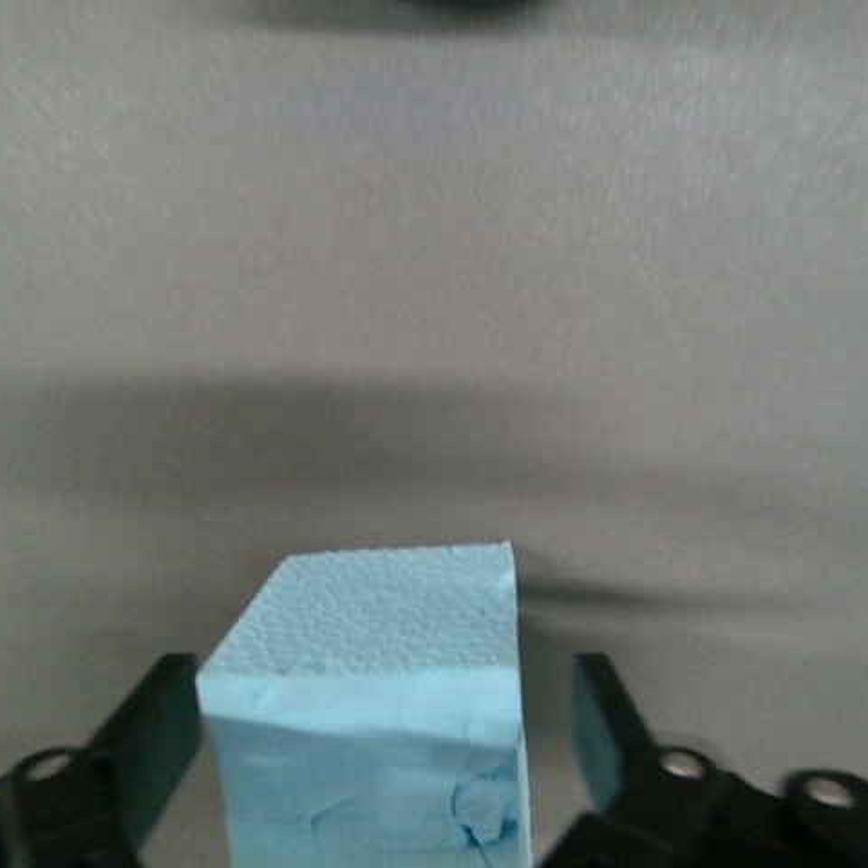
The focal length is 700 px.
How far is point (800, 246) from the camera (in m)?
0.15
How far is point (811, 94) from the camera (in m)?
0.15
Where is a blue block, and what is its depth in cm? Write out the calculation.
Pixel: (362, 688)
Edge pixels: (208, 721), (519, 705)
Span in pixels = √((519 − 208)² + (721 − 705)²) = 311 px
Real span ≈ 5.4 cm
Depth = focal length × real span ÷ span in pixels = 700 × 5.4 ÷ 311 = 12.2 cm
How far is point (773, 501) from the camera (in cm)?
16.8
